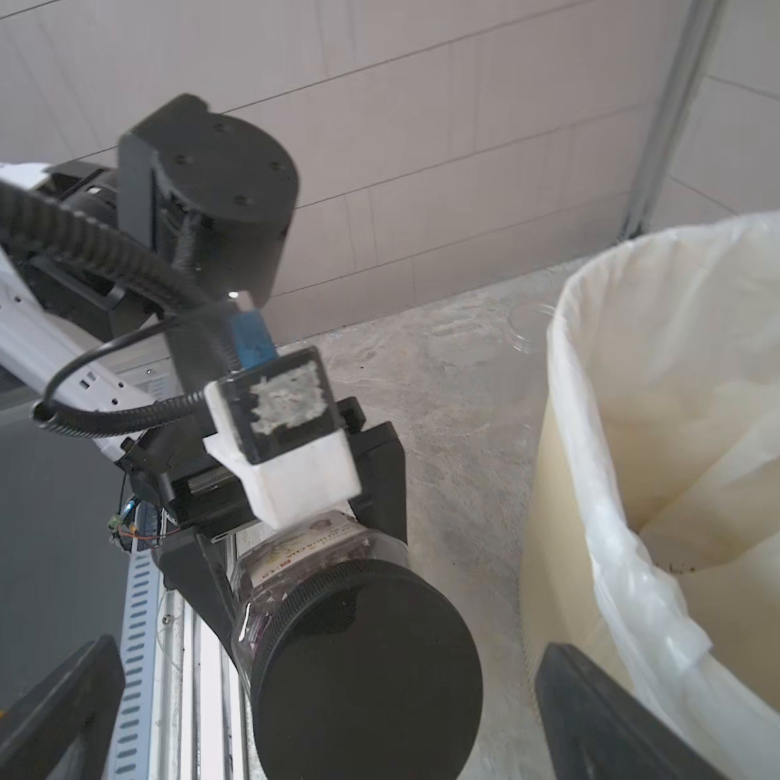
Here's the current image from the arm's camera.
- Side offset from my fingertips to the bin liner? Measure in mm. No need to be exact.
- right by 254 mm
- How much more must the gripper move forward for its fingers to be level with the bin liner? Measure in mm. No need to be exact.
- 187 mm
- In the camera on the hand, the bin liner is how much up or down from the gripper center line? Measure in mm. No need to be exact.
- up by 5 mm
